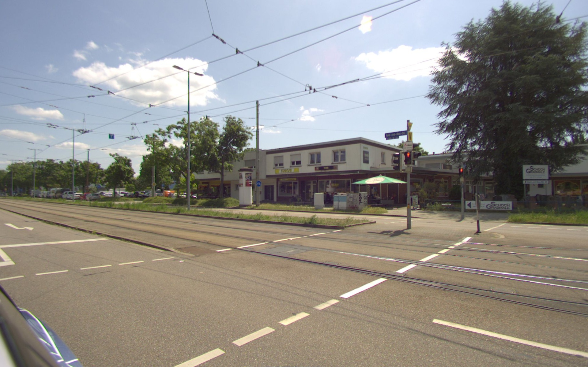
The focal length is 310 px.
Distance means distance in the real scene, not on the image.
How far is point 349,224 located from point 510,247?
19.7ft

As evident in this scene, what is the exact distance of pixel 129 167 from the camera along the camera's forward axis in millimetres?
61191

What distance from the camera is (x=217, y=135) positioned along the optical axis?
3723 cm

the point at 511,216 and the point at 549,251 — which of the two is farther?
the point at 511,216

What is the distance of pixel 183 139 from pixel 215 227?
25959 mm

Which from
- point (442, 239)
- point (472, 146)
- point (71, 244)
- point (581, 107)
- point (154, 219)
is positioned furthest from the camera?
point (472, 146)

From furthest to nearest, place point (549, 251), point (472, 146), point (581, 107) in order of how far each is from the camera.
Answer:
point (472, 146)
point (581, 107)
point (549, 251)

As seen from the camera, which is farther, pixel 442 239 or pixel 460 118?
pixel 460 118

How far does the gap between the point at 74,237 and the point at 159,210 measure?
1281 centimetres

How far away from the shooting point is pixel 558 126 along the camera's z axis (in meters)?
25.0

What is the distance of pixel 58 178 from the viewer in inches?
3057

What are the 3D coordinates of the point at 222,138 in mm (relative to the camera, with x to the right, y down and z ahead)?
(-8053, -5209, 36918)

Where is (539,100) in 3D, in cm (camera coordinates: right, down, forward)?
(2290, -733, 2797)

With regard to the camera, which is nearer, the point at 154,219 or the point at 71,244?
the point at 71,244

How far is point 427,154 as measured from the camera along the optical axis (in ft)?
183

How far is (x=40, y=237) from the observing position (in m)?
10.7

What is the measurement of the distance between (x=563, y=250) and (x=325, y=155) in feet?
87.4

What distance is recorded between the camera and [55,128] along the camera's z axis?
1958 cm

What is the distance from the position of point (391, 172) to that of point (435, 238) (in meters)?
23.0

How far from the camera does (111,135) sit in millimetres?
21393

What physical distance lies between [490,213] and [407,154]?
20.8 metres

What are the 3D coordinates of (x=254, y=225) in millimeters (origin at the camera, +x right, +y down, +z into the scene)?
(-1641, 1996, 14507)

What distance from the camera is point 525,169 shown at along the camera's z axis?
2630 centimetres
